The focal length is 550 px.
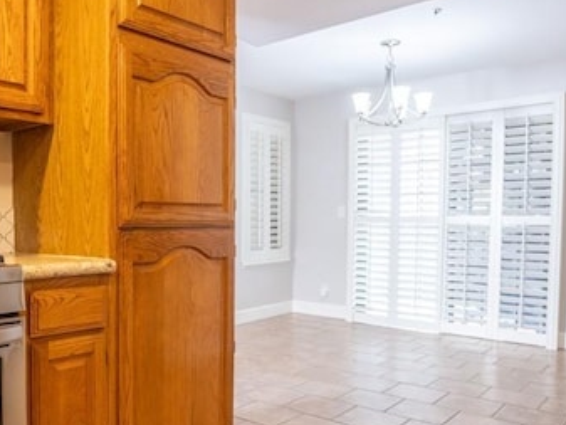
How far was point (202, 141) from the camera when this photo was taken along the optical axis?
6.99ft

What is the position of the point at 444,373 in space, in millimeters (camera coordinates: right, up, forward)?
(1145, -1184, 4229)

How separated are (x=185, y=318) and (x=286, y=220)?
4.48 m

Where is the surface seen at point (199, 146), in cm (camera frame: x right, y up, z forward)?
(-33, 25, 211)

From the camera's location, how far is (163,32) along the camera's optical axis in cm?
197

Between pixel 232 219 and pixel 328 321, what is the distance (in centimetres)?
408

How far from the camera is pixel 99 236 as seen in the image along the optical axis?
179cm

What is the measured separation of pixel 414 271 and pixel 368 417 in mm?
2824

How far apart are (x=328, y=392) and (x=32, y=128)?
253cm

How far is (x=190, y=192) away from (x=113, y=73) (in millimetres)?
517

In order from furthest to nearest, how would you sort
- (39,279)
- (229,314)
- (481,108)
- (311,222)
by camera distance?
(311,222) → (481,108) → (229,314) → (39,279)

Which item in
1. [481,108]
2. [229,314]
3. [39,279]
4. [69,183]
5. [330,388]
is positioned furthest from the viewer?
[481,108]

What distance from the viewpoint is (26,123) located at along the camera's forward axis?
6.33 ft

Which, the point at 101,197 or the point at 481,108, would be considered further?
the point at 481,108

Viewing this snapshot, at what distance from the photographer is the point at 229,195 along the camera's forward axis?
227 centimetres

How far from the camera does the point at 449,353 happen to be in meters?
4.87

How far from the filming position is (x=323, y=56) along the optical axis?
16.0 ft

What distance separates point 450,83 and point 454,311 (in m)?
2.18

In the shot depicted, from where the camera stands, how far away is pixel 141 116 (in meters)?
1.88

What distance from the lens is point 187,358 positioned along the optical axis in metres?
2.04

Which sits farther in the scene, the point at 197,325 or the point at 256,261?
the point at 256,261

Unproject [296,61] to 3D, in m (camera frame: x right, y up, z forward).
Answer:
(0.08, 1.30, 5.01)

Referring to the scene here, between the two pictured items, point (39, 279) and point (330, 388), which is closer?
point (39, 279)
